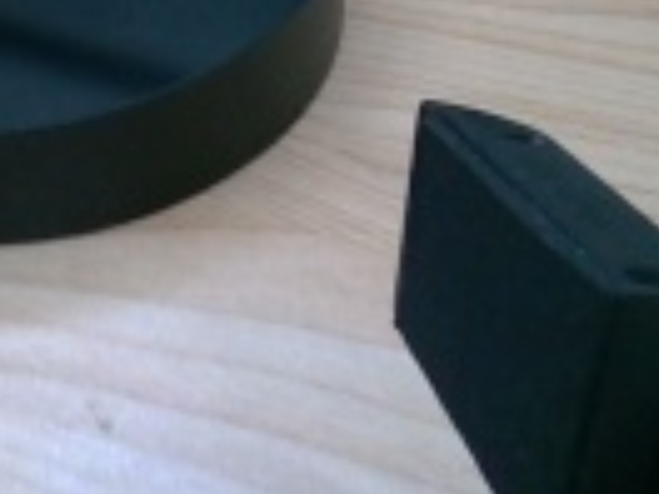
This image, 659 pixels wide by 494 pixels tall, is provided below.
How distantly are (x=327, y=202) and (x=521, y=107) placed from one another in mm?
49

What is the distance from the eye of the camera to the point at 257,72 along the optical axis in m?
0.204

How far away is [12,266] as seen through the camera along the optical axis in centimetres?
19.8

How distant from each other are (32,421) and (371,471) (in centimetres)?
5.5

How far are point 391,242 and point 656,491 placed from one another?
5.03 inches

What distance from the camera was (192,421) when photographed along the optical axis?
0.593 feet

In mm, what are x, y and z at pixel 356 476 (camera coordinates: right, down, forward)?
(3, 35, 177)

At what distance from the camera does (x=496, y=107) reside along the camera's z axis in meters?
0.236

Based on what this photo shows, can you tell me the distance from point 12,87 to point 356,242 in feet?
0.275

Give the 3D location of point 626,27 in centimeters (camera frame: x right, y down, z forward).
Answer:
(6.4, -4.9, 25.7)

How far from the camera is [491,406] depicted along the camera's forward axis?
0.094m

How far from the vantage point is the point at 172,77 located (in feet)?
0.767

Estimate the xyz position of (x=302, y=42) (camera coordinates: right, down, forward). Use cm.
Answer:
(-0.6, -4.0, 21.5)

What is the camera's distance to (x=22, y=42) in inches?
9.46

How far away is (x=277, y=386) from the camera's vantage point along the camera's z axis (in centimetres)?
18.6

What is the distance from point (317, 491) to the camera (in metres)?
0.174
